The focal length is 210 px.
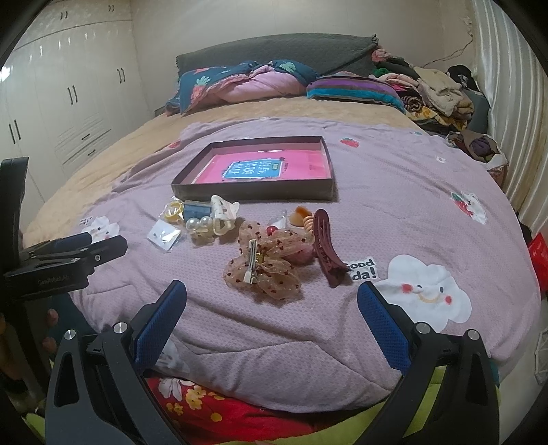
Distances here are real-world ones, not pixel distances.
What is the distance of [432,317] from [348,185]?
0.274 m

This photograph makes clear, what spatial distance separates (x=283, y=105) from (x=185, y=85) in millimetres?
809

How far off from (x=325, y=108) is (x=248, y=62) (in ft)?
2.724

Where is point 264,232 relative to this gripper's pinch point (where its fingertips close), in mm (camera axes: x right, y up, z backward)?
(-9, 28, -108)

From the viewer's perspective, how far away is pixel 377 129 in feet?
2.038

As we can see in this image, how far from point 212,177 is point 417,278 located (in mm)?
429

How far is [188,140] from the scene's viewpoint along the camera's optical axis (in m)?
0.647

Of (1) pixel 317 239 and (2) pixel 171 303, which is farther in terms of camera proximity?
(1) pixel 317 239

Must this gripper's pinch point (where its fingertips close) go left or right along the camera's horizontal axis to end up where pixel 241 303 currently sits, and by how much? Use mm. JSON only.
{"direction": "left", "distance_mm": 35}

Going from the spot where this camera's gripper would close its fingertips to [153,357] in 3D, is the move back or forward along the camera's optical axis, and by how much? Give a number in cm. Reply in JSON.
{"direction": "back", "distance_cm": 6.3}

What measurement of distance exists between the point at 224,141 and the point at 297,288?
1.501 feet

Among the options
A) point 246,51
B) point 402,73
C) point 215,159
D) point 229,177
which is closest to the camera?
point 229,177

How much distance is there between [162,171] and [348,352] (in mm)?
571

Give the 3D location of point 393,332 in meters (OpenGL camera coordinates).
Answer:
(0.052, -0.046, -0.070)

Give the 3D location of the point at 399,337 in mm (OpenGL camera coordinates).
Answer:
(52, -46, -65)

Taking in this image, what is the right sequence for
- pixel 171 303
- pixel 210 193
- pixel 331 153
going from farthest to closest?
pixel 331 153 → pixel 210 193 → pixel 171 303

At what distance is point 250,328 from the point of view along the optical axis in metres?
0.210

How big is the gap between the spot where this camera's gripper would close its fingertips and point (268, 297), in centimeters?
10.8

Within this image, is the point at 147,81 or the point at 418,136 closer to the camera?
the point at 418,136

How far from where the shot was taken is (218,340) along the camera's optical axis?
20.7cm

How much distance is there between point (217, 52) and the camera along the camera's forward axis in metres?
1.615

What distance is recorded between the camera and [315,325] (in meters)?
0.195

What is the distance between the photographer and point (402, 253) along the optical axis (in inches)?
9.55

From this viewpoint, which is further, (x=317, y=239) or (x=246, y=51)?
(x=246, y=51)

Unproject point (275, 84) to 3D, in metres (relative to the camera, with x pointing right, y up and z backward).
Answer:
(0.025, 0.943, -1.181)

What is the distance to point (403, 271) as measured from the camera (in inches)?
8.79

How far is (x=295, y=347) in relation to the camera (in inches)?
7.69
